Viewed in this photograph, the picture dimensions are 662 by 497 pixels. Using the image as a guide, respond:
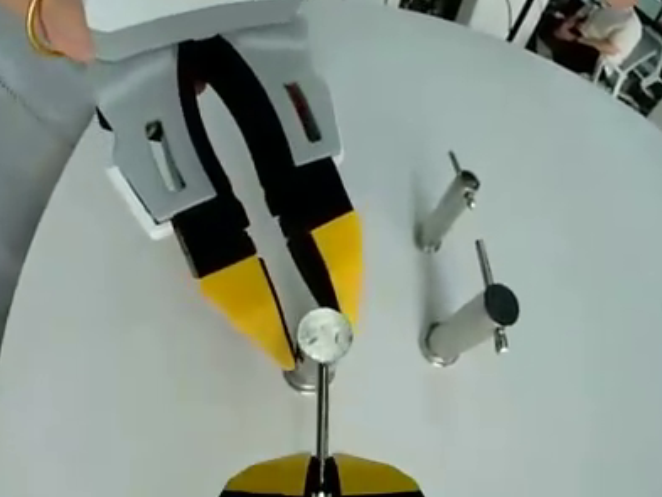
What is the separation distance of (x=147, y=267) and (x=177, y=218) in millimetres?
105

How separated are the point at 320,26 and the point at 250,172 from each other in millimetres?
257

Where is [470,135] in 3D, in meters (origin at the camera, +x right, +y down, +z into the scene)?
(0.126, -0.104, 0.295)

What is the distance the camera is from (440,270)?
217 mm

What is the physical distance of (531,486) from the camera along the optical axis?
0.507ft

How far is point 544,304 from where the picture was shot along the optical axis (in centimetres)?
21.9

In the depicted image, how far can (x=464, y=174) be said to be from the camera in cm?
17.3

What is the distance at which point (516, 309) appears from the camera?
0.135 m

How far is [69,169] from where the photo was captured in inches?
8.58

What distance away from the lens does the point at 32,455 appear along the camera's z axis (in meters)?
0.119

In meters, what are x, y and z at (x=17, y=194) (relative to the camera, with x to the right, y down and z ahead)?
(-0.261, -0.058, 0.215)

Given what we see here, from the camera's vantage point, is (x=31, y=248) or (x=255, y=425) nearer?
(x=255, y=425)

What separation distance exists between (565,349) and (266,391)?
0.656 feet

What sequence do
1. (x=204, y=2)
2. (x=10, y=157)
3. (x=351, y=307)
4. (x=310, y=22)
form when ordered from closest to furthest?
(x=204, y=2), (x=351, y=307), (x=10, y=157), (x=310, y=22)

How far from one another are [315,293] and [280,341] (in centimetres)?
2.5

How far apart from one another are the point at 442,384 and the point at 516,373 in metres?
0.054

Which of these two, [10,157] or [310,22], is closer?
[10,157]

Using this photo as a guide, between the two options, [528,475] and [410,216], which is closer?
[528,475]

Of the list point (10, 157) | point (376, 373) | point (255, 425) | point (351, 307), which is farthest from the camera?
point (10, 157)

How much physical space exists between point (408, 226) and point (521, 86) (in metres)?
0.317

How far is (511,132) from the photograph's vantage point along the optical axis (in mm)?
315

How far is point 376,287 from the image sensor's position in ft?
0.669

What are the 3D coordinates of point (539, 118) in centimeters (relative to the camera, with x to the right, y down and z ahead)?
(24.3, -15.8, 34.7)
